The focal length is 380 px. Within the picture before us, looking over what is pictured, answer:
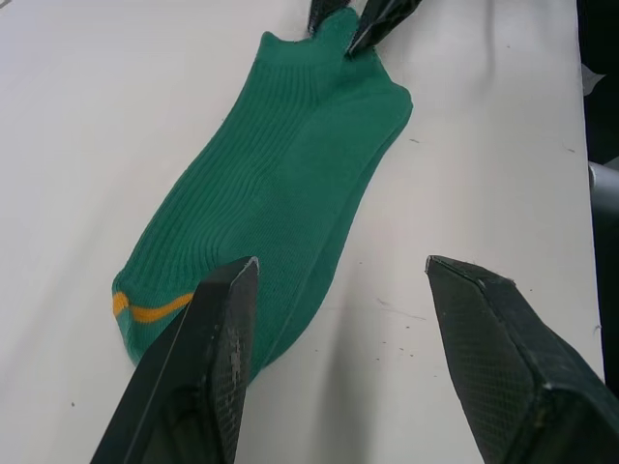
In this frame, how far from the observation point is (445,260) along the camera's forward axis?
0.092 metres

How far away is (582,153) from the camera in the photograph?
0.232 m

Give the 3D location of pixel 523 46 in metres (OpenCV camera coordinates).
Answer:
(0.158, -0.137, 0.279)

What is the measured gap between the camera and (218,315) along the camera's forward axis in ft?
0.220

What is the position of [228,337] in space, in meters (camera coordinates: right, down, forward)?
(-0.015, 0.019, 0.068)

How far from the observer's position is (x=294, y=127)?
0.212 m

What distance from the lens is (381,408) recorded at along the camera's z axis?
0.151 m

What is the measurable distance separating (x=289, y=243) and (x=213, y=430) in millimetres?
116

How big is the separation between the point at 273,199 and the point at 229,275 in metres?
0.107

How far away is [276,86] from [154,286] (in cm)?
13.9

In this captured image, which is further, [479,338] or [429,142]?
[429,142]

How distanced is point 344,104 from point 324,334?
0.132 meters

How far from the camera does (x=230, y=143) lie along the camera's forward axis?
20.2 cm

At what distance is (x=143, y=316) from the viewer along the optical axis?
0.495 ft

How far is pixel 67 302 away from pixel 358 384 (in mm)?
135

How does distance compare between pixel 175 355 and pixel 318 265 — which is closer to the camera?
pixel 175 355

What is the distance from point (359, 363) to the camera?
0.160m

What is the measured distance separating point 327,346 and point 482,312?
101 millimetres

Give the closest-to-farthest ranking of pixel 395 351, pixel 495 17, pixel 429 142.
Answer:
pixel 395 351, pixel 429 142, pixel 495 17

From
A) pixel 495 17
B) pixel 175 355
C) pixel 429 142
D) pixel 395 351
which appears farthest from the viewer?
pixel 495 17

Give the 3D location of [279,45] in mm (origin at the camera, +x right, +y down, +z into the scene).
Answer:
(-20, -118, 241)

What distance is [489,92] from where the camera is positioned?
0.250 metres

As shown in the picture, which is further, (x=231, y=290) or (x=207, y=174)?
(x=207, y=174)
